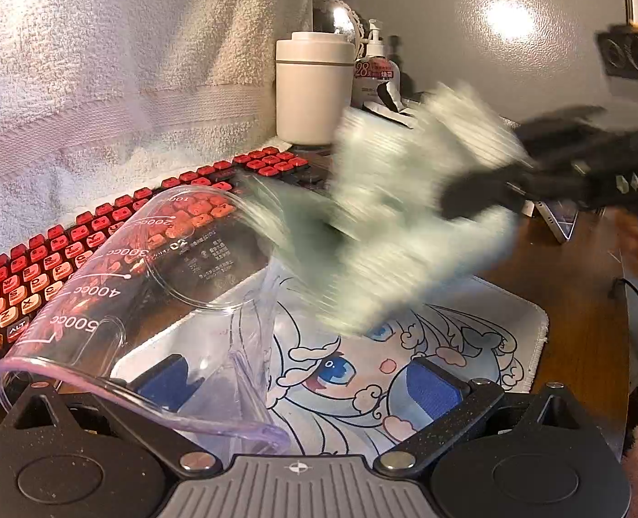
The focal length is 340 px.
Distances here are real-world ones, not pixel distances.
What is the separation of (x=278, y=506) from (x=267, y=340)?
0.122 metres

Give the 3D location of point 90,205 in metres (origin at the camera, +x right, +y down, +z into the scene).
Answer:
(-0.200, -0.050, 0.252)

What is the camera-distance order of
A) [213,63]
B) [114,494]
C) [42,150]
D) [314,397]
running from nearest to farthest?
[114,494] → [314,397] → [42,150] → [213,63]

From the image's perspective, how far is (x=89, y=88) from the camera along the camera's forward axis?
218 millimetres

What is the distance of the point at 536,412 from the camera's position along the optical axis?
69mm

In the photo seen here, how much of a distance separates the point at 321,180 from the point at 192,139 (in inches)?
6.17

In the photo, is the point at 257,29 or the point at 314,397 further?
the point at 257,29

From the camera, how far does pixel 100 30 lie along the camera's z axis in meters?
0.193

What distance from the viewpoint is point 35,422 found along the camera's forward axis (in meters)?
0.060

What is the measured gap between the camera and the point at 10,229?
0.211 meters

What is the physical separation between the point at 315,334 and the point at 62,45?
29.2 cm

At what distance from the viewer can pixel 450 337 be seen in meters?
0.187

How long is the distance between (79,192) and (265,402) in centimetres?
25.9

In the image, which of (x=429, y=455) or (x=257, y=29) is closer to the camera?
(x=429, y=455)

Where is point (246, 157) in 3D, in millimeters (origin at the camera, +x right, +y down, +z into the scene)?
(-70, -101, 322)

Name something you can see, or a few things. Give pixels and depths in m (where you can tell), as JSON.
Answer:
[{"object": "red-keyed keyboard", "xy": [87, 242], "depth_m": 0.207}, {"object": "cream cylindrical canister", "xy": [315, 92]}, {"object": "white fluffy towel", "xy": [96, 78], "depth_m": 0.218}]

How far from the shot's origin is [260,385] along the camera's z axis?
14.4 cm

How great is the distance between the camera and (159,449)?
60 millimetres
